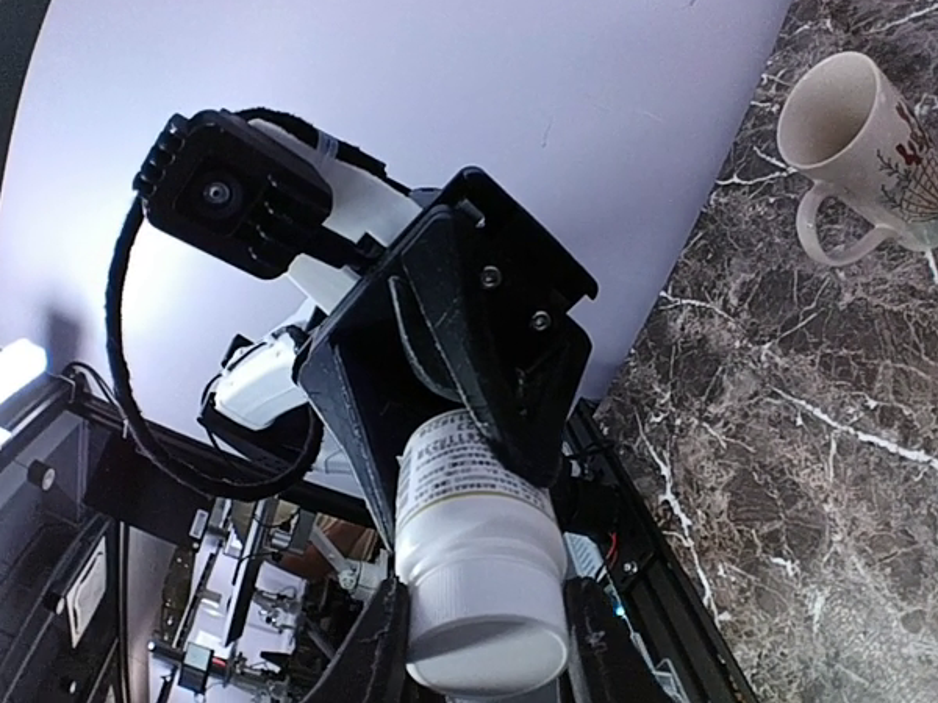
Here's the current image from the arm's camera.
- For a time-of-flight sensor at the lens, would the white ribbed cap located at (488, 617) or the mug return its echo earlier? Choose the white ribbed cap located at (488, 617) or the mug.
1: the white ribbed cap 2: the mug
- 1: the white ribbed cap
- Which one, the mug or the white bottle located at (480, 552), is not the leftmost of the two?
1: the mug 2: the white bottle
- 1: the mug
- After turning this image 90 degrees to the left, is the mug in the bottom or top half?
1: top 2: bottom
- 1: top
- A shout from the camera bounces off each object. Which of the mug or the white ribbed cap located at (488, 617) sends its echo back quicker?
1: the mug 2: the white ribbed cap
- 2: the white ribbed cap
